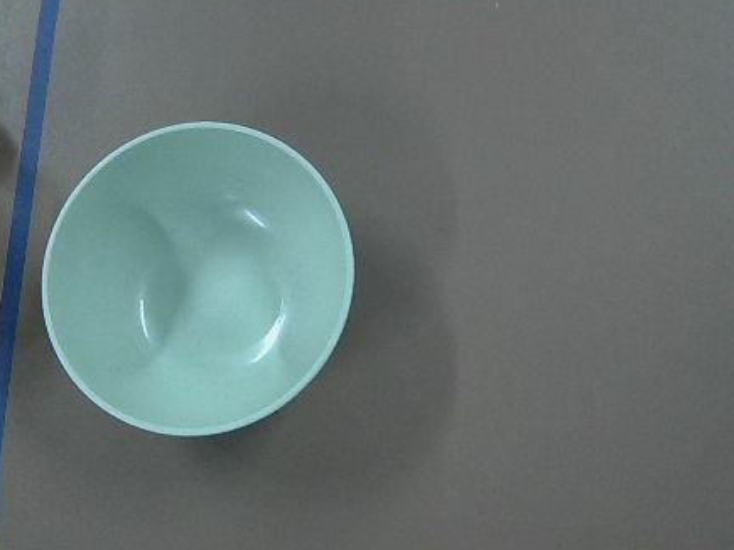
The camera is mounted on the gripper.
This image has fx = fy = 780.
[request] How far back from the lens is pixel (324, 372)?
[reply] Approximately 37.0cm.
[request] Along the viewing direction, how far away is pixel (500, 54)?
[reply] 39.8cm, roughly.
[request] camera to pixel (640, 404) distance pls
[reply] The camera is 35.6cm from pixel (640, 404).
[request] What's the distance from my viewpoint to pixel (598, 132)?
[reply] Somewhere near 38.5cm.
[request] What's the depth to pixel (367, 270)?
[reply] Close to 37.9cm.
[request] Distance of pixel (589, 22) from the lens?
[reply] Close to 39.7cm.
